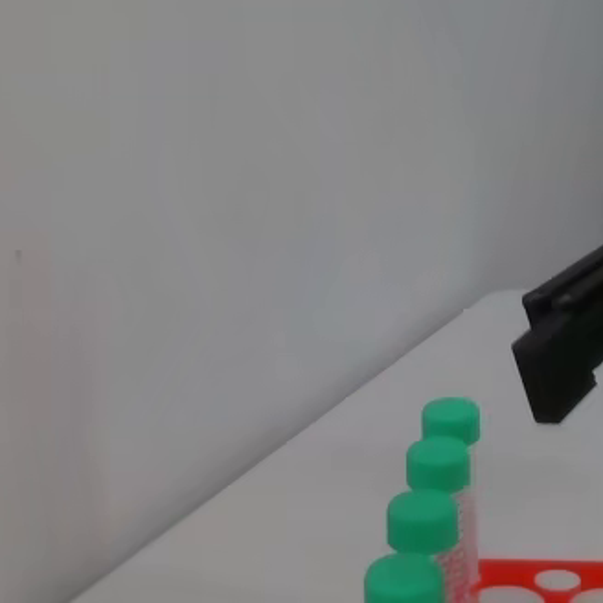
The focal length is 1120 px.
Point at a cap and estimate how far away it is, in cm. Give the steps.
Position in the image: (420, 515)
Endpoints: (386, 522), (456, 522)
Size in pixels = 456 - 386 = 70 px
Real size ≈ 2.2 cm
Depth = focal length * real size / size in pixels = 1120 * 2.2 / 70 = 35.2 cm
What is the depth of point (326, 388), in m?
0.681
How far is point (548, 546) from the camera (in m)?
0.514
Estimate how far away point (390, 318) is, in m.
0.749
